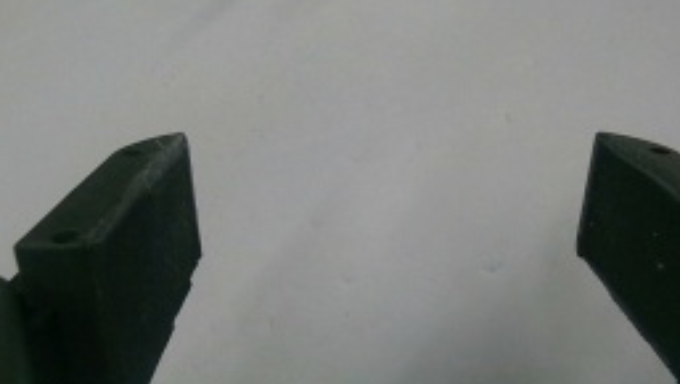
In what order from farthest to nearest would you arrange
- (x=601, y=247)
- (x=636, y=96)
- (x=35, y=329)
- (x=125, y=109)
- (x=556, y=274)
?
(x=125, y=109) > (x=636, y=96) > (x=556, y=274) > (x=601, y=247) > (x=35, y=329)

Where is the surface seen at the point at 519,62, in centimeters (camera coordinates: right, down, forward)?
(5.5, -3.9, 17.3)

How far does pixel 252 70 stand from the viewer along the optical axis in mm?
215

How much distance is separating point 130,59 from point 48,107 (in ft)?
0.131

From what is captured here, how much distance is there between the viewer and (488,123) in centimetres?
16.4

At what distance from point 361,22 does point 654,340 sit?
0.156 m

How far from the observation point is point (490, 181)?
15.2cm

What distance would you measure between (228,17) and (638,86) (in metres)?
0.161

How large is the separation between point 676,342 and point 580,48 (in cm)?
11.1

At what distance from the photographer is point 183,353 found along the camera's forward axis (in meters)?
0.152

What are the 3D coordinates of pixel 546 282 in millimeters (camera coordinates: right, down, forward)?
(48, 21, 130)

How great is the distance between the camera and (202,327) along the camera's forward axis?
0.155 meters

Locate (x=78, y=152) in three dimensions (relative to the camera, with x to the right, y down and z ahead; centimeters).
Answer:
(-9.9, -1.5, 22.1)

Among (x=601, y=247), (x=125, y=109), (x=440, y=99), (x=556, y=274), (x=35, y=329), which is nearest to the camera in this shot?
(x=35, y=329)

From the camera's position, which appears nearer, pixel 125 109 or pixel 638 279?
pixel 638 279

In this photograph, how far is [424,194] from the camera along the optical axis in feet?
0.513

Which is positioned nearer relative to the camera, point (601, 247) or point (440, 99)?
point (601, 247)

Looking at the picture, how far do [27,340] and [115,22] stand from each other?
0.766 feet

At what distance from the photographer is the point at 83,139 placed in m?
0.226

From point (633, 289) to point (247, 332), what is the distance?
95mm

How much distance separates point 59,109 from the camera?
24.3 cm

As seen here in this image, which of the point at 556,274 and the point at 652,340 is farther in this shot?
the point at 556,274

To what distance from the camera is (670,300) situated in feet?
0.271
